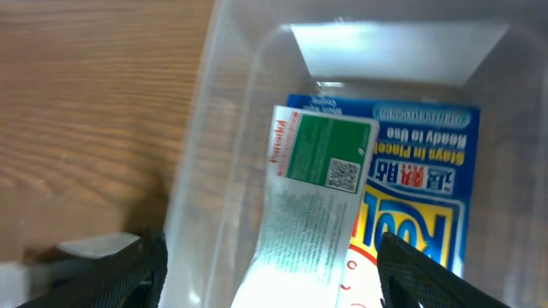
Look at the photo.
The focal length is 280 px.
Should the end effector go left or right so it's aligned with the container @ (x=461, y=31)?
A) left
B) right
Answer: B
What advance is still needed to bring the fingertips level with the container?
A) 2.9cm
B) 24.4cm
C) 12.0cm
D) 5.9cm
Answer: C
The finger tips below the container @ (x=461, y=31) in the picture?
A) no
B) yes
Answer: B
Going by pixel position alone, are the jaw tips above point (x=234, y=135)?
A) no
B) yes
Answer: A
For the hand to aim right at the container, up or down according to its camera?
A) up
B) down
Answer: A
